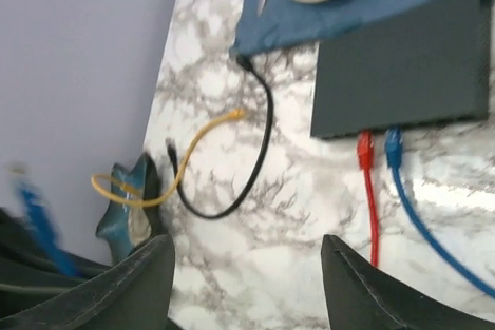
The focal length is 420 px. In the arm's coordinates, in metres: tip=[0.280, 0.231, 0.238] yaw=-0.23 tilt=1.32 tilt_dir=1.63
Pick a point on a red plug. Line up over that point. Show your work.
Red plug: pixel (364, 141)
Going straight down, the gripper lands at: (488, 283)
Error right in the picture ≈ -0.076 m
Error up in the picture ≈ 0.129 m
Picture right, in the arm's axes = (cos(yaw), sin(yaw)) = (cos(-0.23), sin(-0.23)) = (0.974, -0.228)
Picture up, in the arm's axes = (-sin(yaw), cos(yaw)) = (0.228, 0.974)
Move = error right × picture right + error up × picture up = -0.076 × (0.974, -0.228) + 0.129 × (0.228, 0.974) = (-0.045, 0.143) m
Goal = tip + move = (0.280, 0.231) + (-0.045, 0.143) = (0.235, 0.374) m
Length of the move = √((-0.045)² + 0.143²) = 0.150 m
Lined up before the move (within 0.02 m)? 0.150 ≥ 0.02, so no
